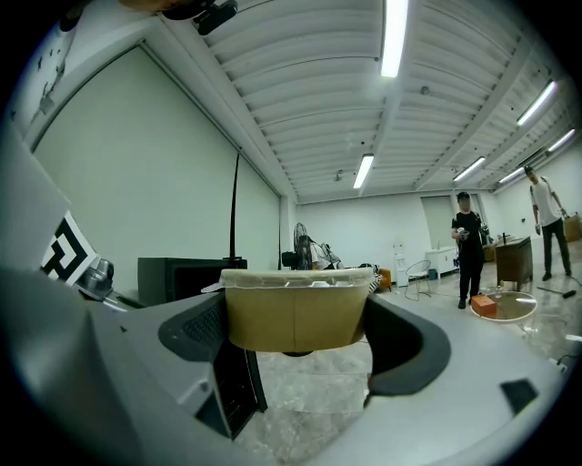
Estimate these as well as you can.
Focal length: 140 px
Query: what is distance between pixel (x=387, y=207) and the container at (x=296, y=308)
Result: 433.1 cm
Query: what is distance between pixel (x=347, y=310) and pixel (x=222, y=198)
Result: 161.7 cm
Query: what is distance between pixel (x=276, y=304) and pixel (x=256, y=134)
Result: 228.8 cm
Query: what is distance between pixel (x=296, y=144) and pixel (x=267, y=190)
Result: 104.9 cm
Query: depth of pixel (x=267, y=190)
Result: 270.9 cm
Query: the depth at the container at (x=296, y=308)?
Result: 6.6 cm
